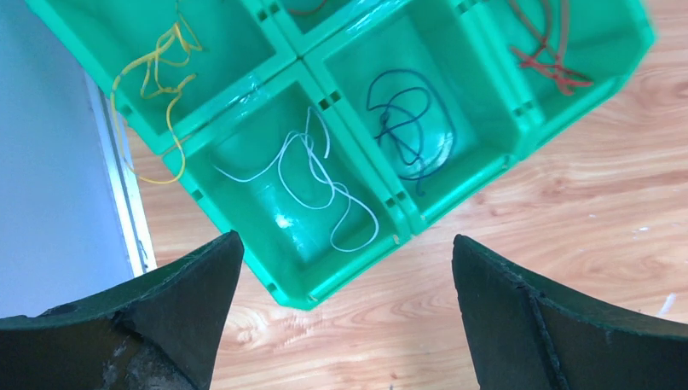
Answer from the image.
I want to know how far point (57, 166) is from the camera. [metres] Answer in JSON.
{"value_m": 0.290}
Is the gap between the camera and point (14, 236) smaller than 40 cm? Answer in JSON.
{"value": true}
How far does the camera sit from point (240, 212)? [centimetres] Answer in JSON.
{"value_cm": 31.1}
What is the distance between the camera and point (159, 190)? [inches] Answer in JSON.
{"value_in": 13.3}
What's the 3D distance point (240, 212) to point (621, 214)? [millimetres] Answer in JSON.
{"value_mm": 405}
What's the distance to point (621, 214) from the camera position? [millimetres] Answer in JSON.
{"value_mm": 400}
